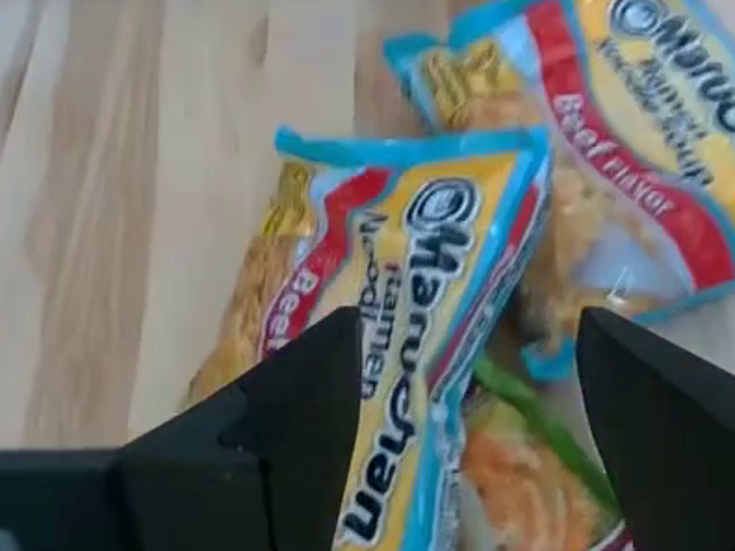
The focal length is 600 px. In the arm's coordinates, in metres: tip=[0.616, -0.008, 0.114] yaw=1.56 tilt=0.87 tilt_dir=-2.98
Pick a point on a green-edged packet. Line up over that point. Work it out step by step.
Green-edged packet: pixel (513, 440)
Spot straight below the gripper: (500, 414)
Gap right in the picture ≈ 0.004 m
Gap up in the picture ≈ -0.007 m
Picture right, in the arm's axes = (cos(yaw), sin(yaw)) = (cos(1.56), sin(1.56)) = (0.011, 1.000)
Picture up, in the arm's axes = (-sin(yaw), cos(yaw)) = (-1.000, 0.011)
Move = gap right · picture right + gap up · picture up = 0.004 · (0.011, 1.000) + (-0.007) · (-1.000, 0.011) = (0.007, 0.004) m
Target = tip + move = (0.616, -0.008) + (0.007, 0.004) = (0.623, -0.004) m
Distance to move = √(0.007² + 0.004²) = 0.008 m
Lined up before moving (within 0.02 m)? 0.008 < 0.02, so yes
